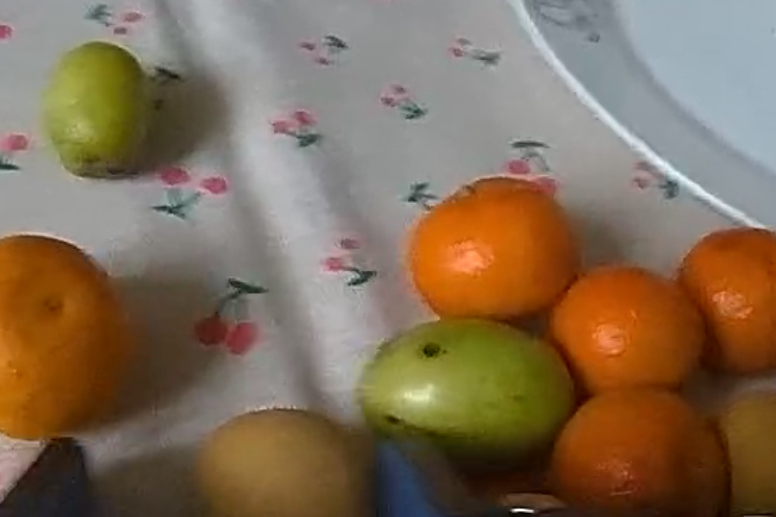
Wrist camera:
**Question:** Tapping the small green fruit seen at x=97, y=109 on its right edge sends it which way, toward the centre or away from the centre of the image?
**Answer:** away from the centre

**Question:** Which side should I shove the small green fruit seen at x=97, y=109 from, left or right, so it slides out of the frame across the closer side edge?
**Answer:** right

